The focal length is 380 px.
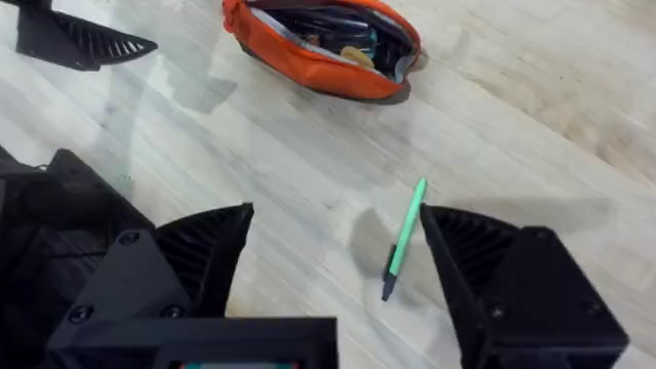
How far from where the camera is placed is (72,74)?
56.7 centimetres

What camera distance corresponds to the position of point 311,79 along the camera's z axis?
15.91 inches

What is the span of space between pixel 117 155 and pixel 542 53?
0.565 m

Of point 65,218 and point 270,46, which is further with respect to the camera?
point 65,218

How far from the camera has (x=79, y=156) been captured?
0.560m

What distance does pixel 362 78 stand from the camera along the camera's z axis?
0.383 m

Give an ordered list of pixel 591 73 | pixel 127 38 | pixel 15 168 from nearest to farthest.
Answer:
pixel 127 38 → pixel 591 73 → pixel 15 168

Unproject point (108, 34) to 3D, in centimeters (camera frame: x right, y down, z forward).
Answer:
(-20.7, -13.4, 34.6)

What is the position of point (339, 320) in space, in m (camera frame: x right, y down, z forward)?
(0.009, 0.171, 0.453)

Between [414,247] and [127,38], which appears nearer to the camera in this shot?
[127,38]

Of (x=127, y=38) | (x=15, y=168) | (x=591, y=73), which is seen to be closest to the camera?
(x=127, y=38)

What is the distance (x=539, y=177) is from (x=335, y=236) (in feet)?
0.774

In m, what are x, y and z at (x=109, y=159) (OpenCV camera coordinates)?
(-0.326, -0.029, 0.546)

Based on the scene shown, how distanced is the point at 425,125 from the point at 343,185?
11.9cm

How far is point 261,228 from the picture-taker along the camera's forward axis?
483 millimetres

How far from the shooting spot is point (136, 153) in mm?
534

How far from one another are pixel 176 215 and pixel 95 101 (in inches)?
8.57

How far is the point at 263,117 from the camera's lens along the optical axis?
1.594ft

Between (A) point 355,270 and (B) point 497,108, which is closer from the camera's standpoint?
(B) point 497,108

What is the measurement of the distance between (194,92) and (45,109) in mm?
263

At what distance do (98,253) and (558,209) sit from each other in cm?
59.1

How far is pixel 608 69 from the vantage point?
15.30 inches

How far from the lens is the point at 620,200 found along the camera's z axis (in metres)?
0.381
